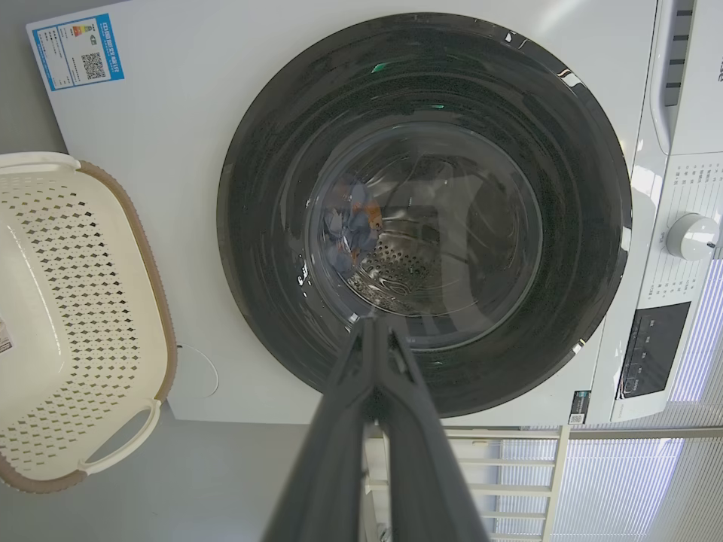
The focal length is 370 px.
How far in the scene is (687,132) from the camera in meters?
0.330

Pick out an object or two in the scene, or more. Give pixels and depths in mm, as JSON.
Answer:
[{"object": "white knob", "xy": [687, 237], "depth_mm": 369}]

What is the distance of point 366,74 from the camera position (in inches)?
13.17

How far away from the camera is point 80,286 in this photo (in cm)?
43.4

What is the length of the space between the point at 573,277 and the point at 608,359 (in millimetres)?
153

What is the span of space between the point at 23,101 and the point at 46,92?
33 mm

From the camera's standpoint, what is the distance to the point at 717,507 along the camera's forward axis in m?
1.438

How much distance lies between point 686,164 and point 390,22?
331 mm

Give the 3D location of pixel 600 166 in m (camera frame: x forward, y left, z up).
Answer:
(0.330, -0.229, 0.100)

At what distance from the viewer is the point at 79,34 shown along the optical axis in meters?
0.380

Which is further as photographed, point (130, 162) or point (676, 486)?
point (676, 486)

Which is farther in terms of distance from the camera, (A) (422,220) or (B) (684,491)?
(B) (684,491)

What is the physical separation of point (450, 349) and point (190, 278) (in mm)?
349

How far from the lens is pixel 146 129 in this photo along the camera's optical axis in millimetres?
411

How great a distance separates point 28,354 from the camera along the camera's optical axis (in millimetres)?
411

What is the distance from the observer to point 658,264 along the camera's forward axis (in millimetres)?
393

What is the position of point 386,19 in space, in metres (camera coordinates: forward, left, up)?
(0.314, -0.022, 0.224)

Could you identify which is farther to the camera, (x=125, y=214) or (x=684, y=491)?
(x=684, y=491)
